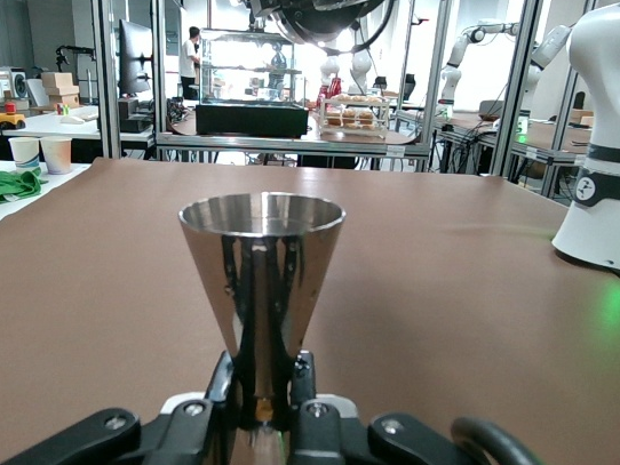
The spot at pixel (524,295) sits 0.610 m from the camera.
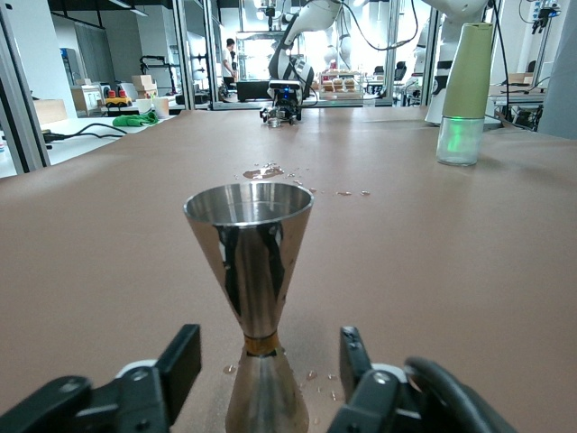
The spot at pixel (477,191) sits 0.497 m from the camera.
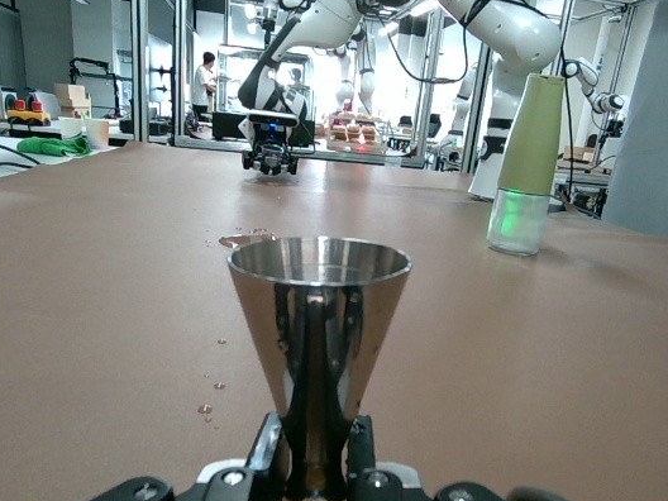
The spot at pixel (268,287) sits 0.109 m from the camera.
